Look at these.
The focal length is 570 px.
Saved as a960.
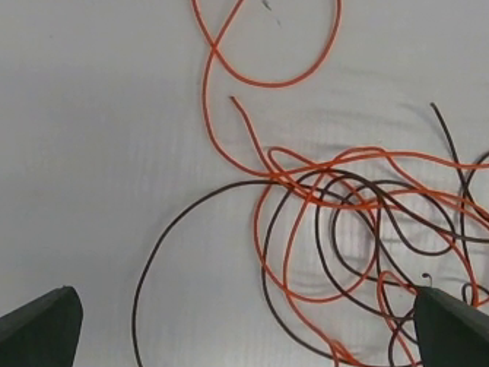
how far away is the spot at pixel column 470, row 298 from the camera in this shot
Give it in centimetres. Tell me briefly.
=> Estimated at 29.8 centimetres.
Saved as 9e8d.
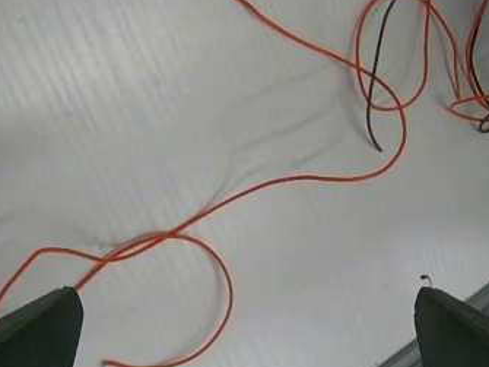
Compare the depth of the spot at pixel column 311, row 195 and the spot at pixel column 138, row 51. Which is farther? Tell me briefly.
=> Looks like the spot at pixel column 311, row 195.
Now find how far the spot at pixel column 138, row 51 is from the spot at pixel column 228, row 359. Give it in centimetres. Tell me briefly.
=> 16.1 centimetres or so.
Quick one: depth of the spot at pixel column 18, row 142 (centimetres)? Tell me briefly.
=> Estimated at 23.0 centimetres.
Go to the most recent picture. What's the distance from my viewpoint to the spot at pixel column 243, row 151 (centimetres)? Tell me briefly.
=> Around 28.0 centimetres.
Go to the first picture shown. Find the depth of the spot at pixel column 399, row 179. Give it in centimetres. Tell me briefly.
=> 29.5 centimetres, roughly.
